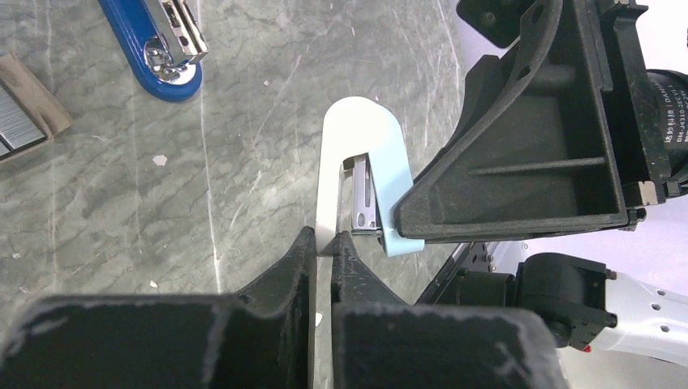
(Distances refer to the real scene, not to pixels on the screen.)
Give an estimate of the distance between the point at (541, 194) and the point at (400, 77). Round it.
Answer:
12 inches
Of the point at (150, 292) and the point at (656, 21), which lies nearer to the camera?
Answer:
the point at (150, 292)
Could you estimate how far the point at (623, 178) is from the camera? Round it.
Answer:
5 inches
Please compute the straight-line distance between the point at (656, 21) and the point at (464, 277). Round it.
Answer:
16 inches
Does the gap between the lens and the point at (400, 77) exceed 9 inches? True or false?
Answer:
true
Estimate the distance between the camera and the point at (464, 277). Round it.
Answer:
16 inches
